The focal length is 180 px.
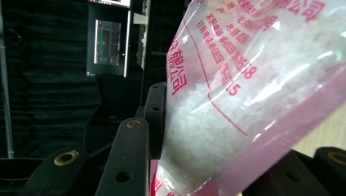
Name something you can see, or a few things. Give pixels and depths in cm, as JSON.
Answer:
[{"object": "bag", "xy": [229, 93], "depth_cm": 6.3}]

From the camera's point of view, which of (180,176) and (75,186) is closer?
(75,186)

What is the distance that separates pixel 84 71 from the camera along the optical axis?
1874 millimetres

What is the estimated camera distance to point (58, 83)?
1.881 metres

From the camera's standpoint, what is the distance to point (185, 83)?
0.088 metres

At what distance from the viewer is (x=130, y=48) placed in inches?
61.48

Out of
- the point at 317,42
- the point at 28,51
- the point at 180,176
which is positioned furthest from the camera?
the point at 28,51

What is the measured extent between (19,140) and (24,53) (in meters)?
0.978

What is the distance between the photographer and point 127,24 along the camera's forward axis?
59.55 inches

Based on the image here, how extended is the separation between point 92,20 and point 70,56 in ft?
1.808

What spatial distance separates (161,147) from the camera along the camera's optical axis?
0.087 m

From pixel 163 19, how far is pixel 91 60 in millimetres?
762

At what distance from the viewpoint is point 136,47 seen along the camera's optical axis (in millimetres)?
1561

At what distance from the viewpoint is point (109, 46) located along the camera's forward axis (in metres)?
1.543

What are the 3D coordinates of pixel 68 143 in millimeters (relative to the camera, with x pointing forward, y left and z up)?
(2031, 1200, -521)

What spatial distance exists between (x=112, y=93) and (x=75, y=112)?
23.36 inches

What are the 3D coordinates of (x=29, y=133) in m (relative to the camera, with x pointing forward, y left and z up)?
(1.969, 1.605, -0.396)

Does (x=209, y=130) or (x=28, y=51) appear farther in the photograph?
(x=28, y=51)
